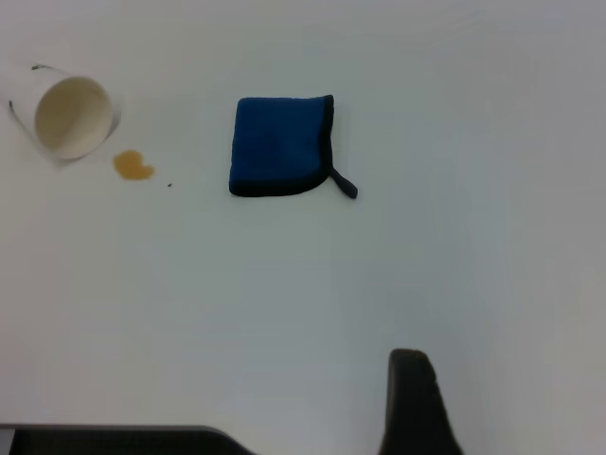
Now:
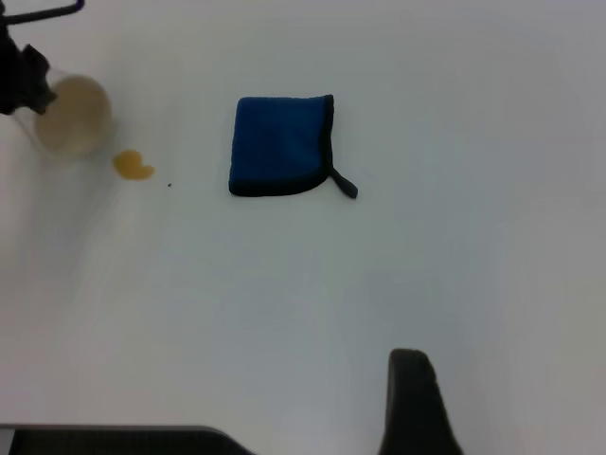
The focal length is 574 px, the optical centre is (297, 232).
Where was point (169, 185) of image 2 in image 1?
[170, 185]
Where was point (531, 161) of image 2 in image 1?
[531, 162]
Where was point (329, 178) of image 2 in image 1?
[330, 178]
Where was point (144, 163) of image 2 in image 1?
[144, 163]
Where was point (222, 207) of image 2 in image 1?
[222, 207]
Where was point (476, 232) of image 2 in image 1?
[476, 233]
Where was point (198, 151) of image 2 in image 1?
[198, 151]
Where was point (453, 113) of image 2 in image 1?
[453, 114]
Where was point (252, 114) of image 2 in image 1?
[252, 114]
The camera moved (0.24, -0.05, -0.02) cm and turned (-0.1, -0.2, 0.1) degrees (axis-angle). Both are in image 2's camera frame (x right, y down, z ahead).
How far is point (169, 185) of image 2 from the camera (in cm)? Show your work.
In image 1: (170, 185)
Lens distortion: small
Without the rotation = (170, 185) rotated by (0.1, 0.2, -0.1) degrees = (172, 184)
Parallax in x = 172 − 169 = 3 px, too small to triangulate
Depth by eye ≈ 60.2 cm
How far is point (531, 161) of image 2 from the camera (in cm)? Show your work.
In image 1: (531, 162)
Lens distortion: small
Without the rotation = (531, 162) rotated by (0.1, 0.2, -0.1) degrees = (533, 160)
Parallax in x = 533 − 531 = 2 px, too small to triangulate
Depth by eye ≈ 58.5 cm
